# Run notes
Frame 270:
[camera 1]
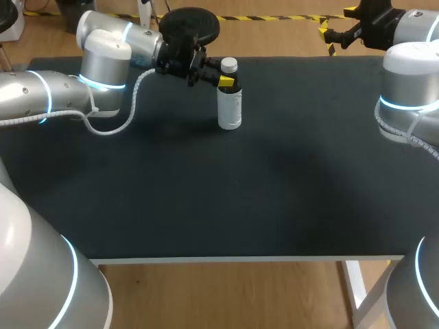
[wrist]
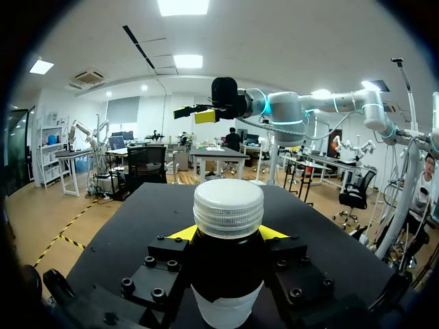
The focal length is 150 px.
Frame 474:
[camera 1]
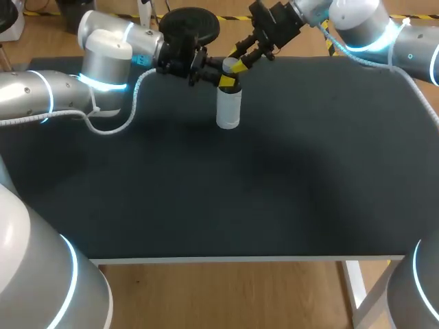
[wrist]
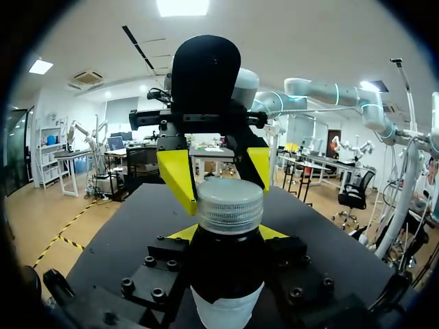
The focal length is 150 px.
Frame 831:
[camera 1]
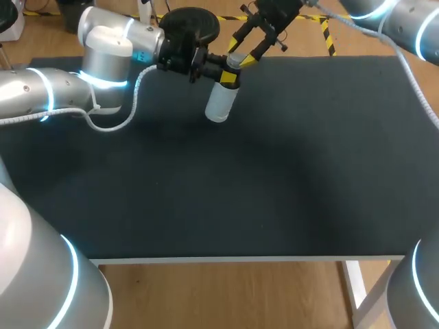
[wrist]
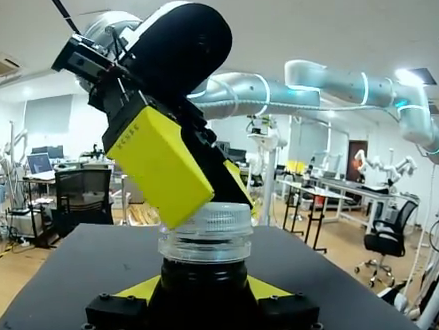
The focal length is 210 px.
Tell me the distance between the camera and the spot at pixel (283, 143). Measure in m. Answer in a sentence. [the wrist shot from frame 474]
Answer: The camera is 4.44 m from the spot at pixel (283, 143).
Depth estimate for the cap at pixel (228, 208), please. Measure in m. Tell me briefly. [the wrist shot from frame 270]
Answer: Approximately 0.07 m.
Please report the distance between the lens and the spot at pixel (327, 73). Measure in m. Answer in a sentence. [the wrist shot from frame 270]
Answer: It's 1.81 m away.
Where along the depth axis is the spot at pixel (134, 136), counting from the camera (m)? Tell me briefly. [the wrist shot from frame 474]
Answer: Somewhere near 3.56 m.
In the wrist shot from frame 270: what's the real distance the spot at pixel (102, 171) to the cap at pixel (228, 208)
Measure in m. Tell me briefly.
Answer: Estimated: 2.64 m.
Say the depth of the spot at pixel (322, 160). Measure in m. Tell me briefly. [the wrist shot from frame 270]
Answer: 2.94 m, roughly.
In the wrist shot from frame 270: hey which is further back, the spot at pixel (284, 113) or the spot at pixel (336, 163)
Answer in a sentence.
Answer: The spot at pixel (336, 163) is the farther one.
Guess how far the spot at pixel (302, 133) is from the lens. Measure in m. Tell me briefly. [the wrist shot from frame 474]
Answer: 4.51 m.
